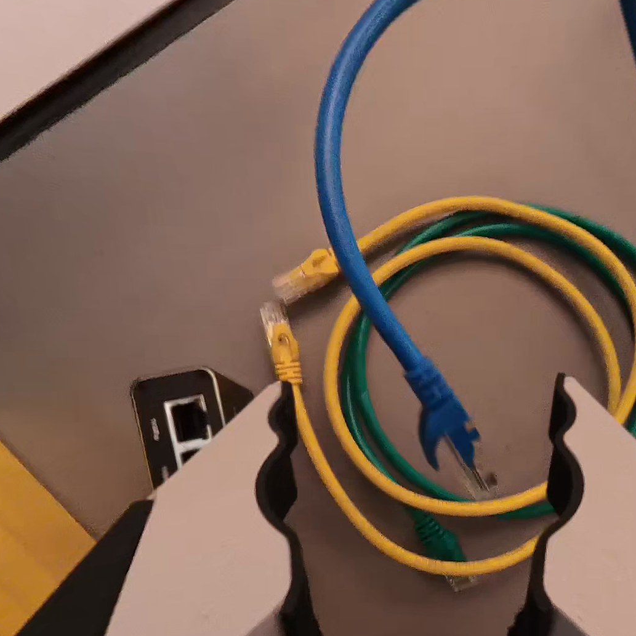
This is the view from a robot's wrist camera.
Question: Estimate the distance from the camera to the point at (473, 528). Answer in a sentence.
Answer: From the lens, the point at (473, 528) is about 21.3cm away.

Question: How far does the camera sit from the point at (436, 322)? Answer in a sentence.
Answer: The point at (436, 322) is at a depth of 24.0cm.

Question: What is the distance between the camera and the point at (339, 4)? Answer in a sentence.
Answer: The distance from the camera to the point at (339, 4) is 28.4cm.

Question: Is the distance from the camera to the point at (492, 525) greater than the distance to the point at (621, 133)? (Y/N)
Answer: N

